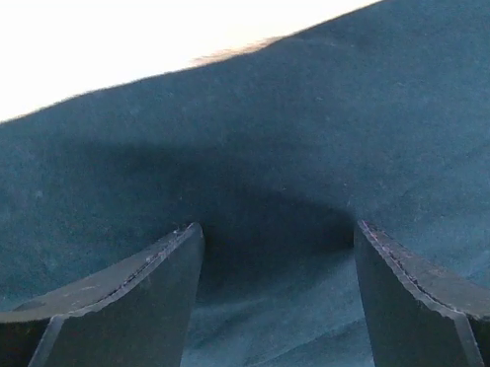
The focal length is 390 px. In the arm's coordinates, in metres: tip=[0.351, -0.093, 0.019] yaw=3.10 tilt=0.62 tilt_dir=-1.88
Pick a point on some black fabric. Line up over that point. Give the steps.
Black fabric: at (436, 114)
Going straight down, the gripper lands at: (275, 221)
Error right in the image: about 0.062 m
Error up in the image: about 0.042 m
Image right, in the arm's axes = (cos(yaw), sin(yaw)) = (cos(3.10), sin(3.10)) = (-0.999, 0.042)
Image up, in the arm's axes = (-sin(yaw), cos(yaw)) = (-0.042, -0.999)
Move = error right * image right + error up * image up = 0.062 * (-0.999, 0.042) + 0.042 * (-0.042, -0.999) = (-0.064, -0.039) m
New position = tip + move = (0.351, -0.093) + (-0.064, -0.039) = (0.287, -0.132) m
Distance to move = sqrt((-0.064)^2 + (-0.039)^2) = 0.075 m
Already lined up (within 0.02 m)? 0.075 >= 0.02, so no
